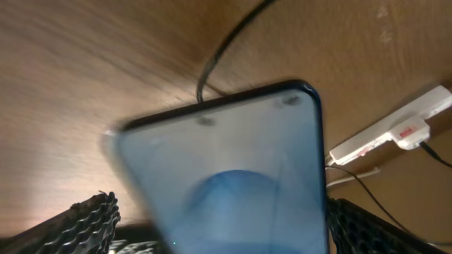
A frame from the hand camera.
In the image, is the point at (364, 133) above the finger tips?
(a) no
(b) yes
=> (b) yes
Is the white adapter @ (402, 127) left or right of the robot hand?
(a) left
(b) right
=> (b) right
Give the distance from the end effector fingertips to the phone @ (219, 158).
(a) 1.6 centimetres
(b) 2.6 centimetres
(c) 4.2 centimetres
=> (b) 2.6 centimetres
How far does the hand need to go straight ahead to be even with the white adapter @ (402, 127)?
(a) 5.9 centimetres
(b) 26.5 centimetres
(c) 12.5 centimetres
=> (b) 26.5 centimetres
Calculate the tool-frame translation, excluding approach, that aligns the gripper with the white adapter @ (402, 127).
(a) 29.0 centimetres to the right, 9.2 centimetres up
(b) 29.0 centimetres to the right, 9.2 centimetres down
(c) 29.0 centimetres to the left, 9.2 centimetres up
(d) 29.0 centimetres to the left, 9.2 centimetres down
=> (b) 29.0 centimetres to the right, 9.2 centimetres down
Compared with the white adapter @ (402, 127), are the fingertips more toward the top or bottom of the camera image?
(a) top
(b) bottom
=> (b) bottom
